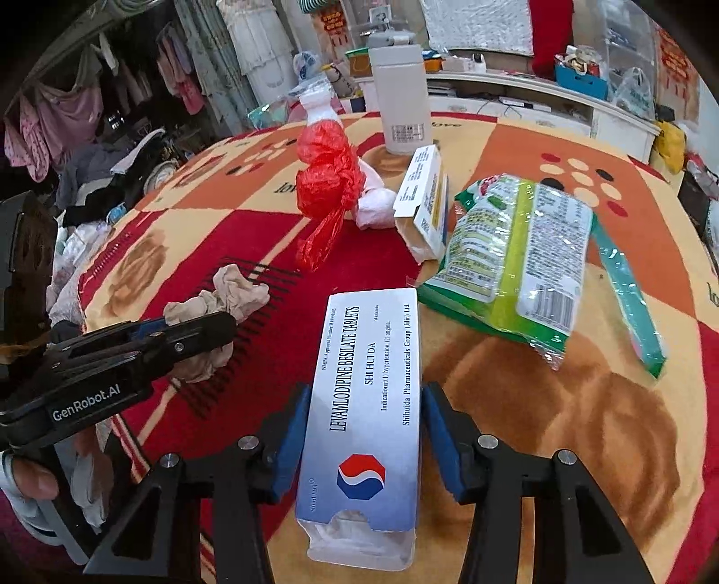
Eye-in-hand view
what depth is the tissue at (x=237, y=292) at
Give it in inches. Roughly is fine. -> 6 in
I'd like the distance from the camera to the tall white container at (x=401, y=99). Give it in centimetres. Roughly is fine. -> 24 cm
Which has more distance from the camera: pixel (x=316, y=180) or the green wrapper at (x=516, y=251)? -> Pixel (x=316, y=180)
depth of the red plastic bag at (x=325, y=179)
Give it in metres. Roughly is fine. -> 0.18 m
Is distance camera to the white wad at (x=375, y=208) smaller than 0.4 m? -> Yes
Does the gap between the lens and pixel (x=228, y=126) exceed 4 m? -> No
